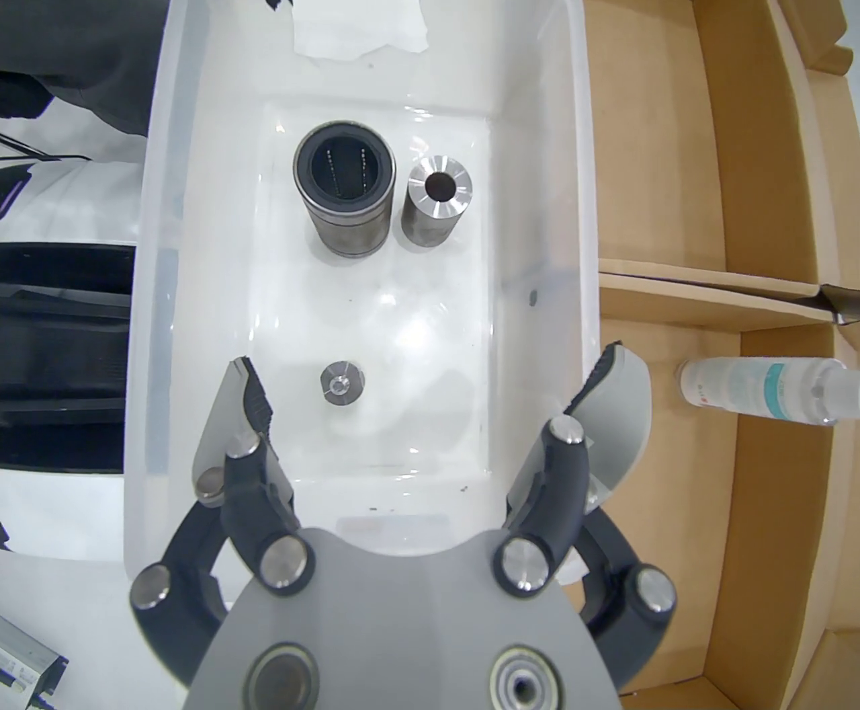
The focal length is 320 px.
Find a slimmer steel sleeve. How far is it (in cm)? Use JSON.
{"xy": [438, 202], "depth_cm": 18.3}
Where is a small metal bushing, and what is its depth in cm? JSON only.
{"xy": [341, 386], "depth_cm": 17.3}
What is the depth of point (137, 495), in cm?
11.4
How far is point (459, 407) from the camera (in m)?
0.23
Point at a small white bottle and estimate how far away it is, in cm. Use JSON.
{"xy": [752, 391], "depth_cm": 19.0}
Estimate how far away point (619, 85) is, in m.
0.25
